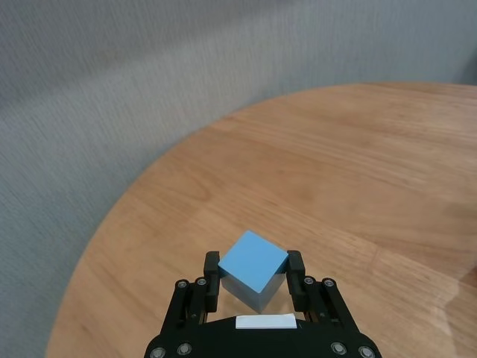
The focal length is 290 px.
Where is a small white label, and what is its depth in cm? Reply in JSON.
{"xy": [258, 321], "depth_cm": 11.7}
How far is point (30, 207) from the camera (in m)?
0.334
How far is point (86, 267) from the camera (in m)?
0.274
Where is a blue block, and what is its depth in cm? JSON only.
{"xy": [252, 266], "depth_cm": 15.8}
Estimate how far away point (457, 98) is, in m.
0.372
